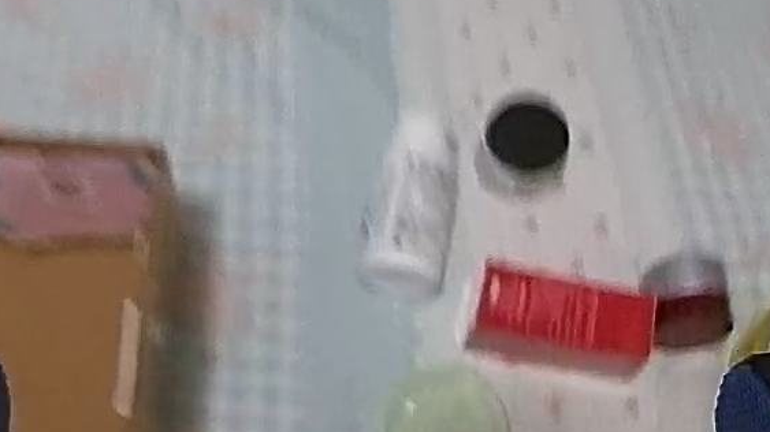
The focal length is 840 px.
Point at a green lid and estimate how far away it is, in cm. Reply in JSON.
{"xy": [443, 427], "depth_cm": 44.8}
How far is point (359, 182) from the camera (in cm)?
54.7
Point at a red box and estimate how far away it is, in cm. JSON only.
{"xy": [560, 313], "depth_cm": 45.4}
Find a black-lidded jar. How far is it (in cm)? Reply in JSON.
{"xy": [528, 140], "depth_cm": 52.4}
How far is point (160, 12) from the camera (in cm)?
62.4
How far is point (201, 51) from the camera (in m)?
0.605
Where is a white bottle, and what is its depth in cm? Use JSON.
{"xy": [409, 215], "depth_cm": 49.1}
